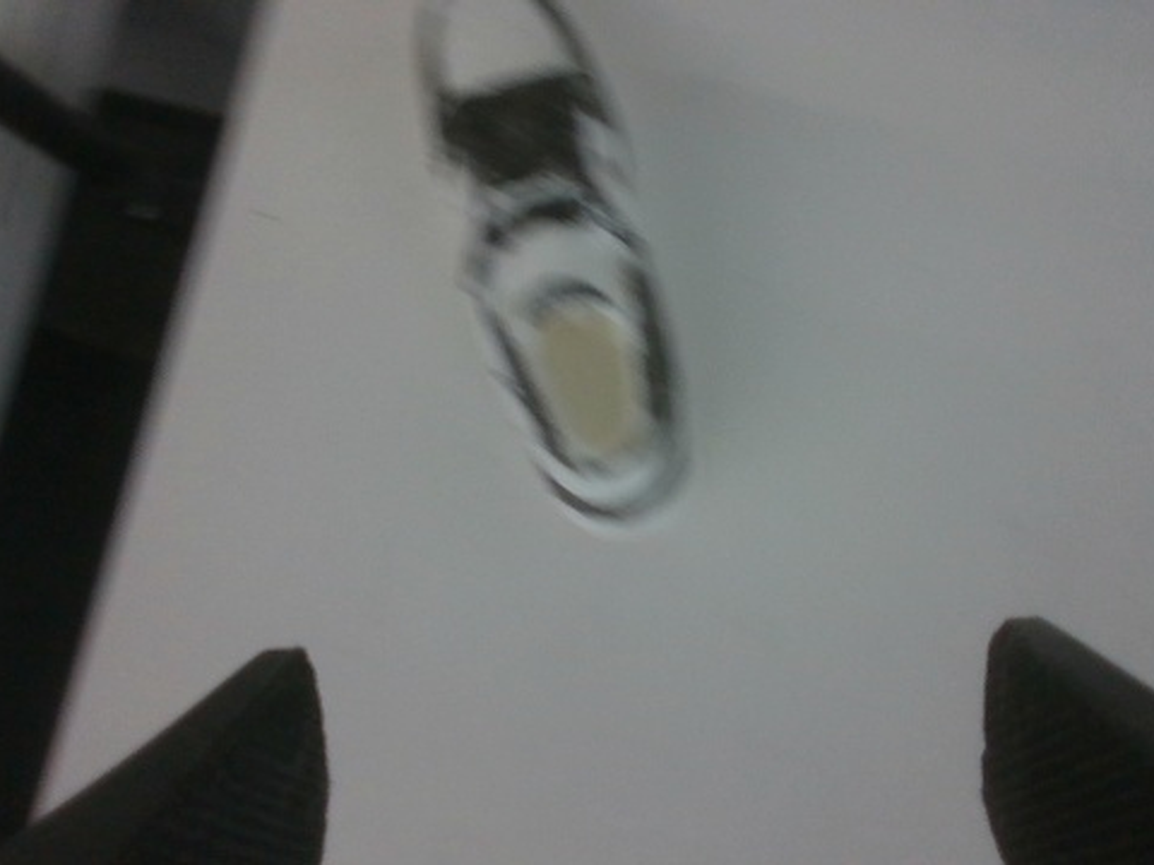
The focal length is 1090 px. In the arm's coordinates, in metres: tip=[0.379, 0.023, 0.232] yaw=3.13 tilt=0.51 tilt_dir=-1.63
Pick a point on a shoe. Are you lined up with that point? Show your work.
Shoe: pixel (570, 289)
Where the gripper would land: (633, 637)
Offset right in the image ≈ -0.015 m
Offset up in the image ≈ 0.094 m
Image right, in the arm's axes = (cos(yaw), sin(yaw)) = (cos(3.13), sin(3.13)) = (-1.000, 0.012)
Image up, in the arm's axes = (-sin(yaw), cos(yaw)) = (-0.012, -1.000)
Move = offset right · image right + offset up · image up = -0.015 · (-1.000, 0.012) + 0.094 · (-0.012, -1.000) = (0.014, -0.094) m
Target = tip + move = (0.379, 0.023) + (0.014, -0.094) = (0.393, -0.071) m
Distance to move = √(0.014² + (-0.094)²) = 0.095 m
Lined up (within 0.02 m)? 0.095 ≥ 0.02, so no
